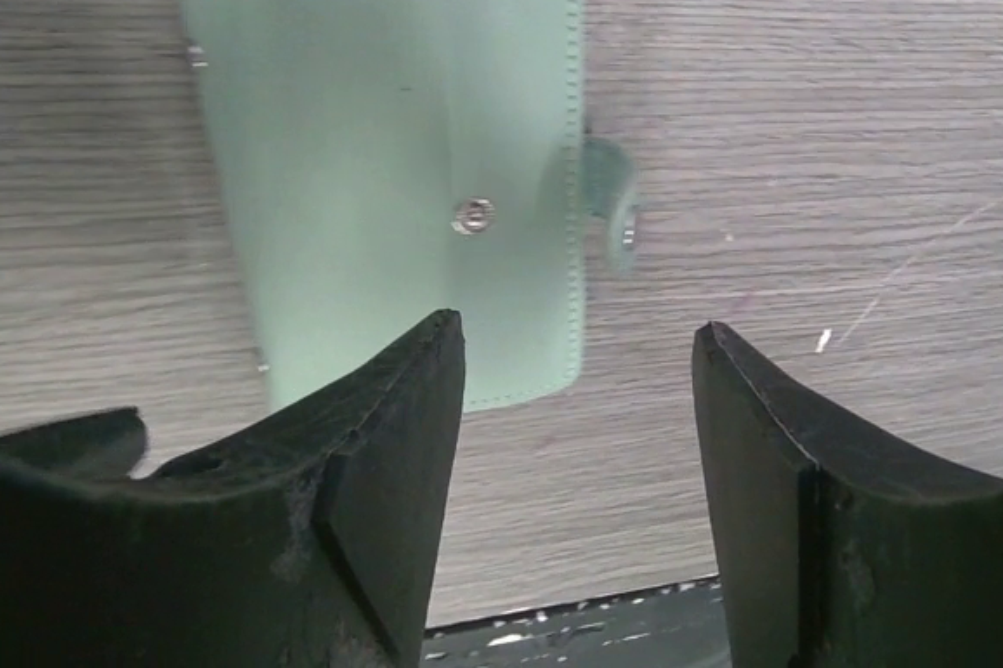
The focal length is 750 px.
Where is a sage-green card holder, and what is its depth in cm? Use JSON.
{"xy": [417, 174], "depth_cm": 16.3}
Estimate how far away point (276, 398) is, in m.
0.180
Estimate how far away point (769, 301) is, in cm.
22.9
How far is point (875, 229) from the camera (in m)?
0.228
